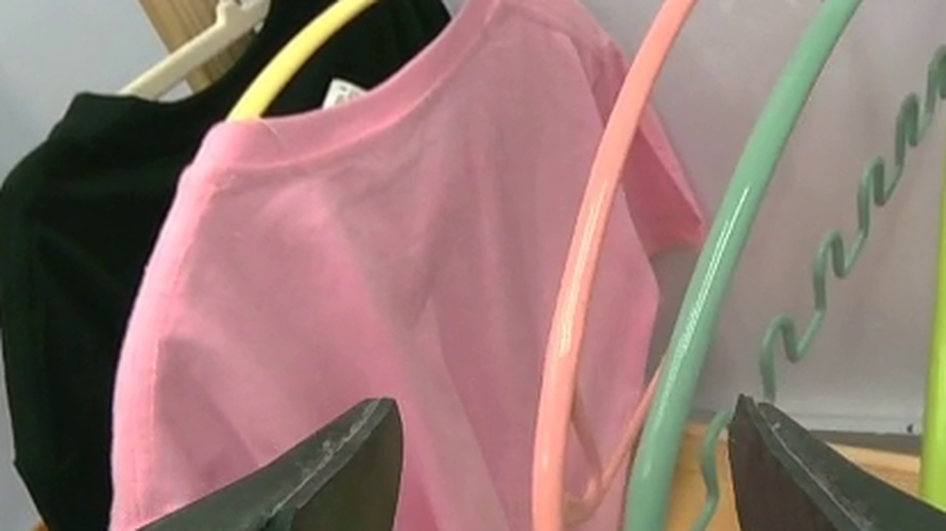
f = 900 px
the pink t-shirt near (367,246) L-R distance from jaws:
left: 0.092 meters
fingertip-to-black shirt near (81,209) lateral offset:
left: 0.195 meters
the black shirt near (81,209) distance along gripper axis:
0.177 meters
remaining stroke from the gripper tips to the pink t-shirt:
0.200 meters
